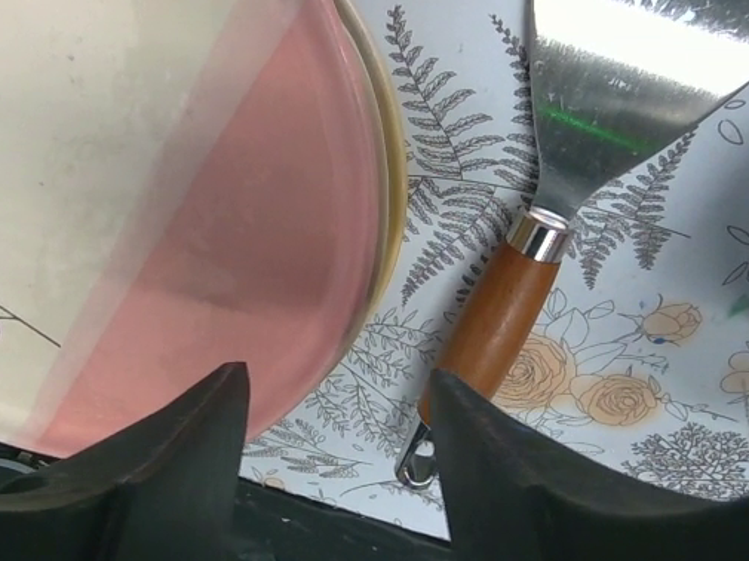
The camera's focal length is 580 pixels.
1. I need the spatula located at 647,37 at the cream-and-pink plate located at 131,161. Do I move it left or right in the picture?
Left
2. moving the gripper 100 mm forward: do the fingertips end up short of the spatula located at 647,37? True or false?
False
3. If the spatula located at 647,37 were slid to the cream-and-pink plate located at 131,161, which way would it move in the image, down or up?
Down
